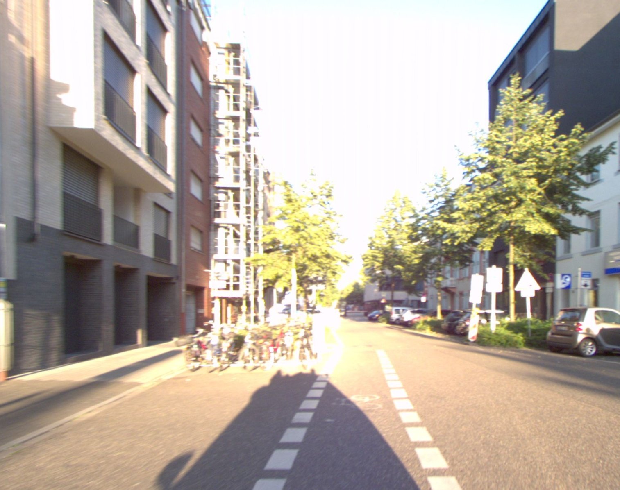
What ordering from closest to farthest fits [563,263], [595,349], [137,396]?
[137,396], [595,349], [563,263]

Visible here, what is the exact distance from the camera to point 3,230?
853 centimetres

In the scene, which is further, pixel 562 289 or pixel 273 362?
pixel 562 289

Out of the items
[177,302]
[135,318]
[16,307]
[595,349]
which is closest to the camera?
[16,307]

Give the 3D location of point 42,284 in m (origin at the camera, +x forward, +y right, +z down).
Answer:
(9.42, -6.16, 1.01)

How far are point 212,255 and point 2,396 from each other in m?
15.6

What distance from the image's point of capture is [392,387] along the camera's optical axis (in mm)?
6975

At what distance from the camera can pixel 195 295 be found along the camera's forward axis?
70.3ft

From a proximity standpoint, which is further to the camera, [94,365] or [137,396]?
[94,365]

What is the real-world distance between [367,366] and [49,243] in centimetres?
830

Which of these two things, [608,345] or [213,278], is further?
[213,278]

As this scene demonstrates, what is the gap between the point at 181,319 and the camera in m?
17.6

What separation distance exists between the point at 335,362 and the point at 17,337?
7409 mm

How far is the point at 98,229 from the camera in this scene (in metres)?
11.9

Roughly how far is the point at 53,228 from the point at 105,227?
223cm

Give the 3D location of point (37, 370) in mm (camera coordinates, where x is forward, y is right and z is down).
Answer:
(8846, -6159, 2915)

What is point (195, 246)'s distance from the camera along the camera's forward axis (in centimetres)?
2039

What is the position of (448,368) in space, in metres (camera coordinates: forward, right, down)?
(8.72, 3.54, 3.11)

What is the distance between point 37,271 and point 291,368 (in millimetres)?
6246

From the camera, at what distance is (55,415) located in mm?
5902

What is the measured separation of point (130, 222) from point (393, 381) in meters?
11.1

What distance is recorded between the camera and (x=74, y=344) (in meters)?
11.2

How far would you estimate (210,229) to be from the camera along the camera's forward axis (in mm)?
22632
